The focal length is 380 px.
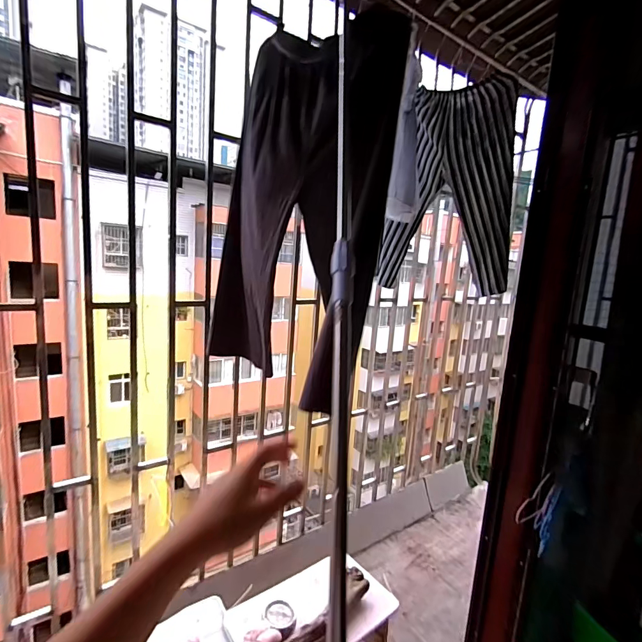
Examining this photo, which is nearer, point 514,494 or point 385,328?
point 514,494

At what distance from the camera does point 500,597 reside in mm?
1070

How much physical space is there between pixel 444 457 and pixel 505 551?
1503 mm

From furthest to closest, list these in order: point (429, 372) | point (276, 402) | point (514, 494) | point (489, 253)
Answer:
point (429, 372) → point (276, 402) → point (489, 253) → point (514, 494)

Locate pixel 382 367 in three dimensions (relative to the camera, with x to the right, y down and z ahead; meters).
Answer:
(0.336, 0.254, 2.054)

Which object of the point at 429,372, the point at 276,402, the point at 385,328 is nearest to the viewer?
the point at 276,402

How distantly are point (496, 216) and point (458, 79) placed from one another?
3.452 feet

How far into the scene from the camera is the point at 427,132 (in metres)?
1.48

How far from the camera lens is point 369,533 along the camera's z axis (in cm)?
209.7

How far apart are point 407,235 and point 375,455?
1249mm

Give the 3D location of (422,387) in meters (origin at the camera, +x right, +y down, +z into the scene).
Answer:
(0.645, 0.420, 2.403)

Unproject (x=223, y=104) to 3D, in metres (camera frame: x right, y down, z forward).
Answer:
(-0.375, -0.833, 1.452)

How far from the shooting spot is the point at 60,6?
3.526 ft

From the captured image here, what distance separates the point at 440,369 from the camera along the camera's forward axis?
239.8 cm

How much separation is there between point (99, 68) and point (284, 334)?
104.4 centimetres

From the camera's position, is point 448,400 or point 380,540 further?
point 448,400

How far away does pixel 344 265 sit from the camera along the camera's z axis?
54.0 centimetres

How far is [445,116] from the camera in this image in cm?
144.7

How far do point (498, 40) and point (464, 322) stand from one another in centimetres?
153.1

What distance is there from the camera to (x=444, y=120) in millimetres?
1450

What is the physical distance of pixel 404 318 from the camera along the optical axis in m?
2.12

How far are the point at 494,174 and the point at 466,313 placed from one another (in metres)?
1.21

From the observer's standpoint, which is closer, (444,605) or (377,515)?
(444,605)
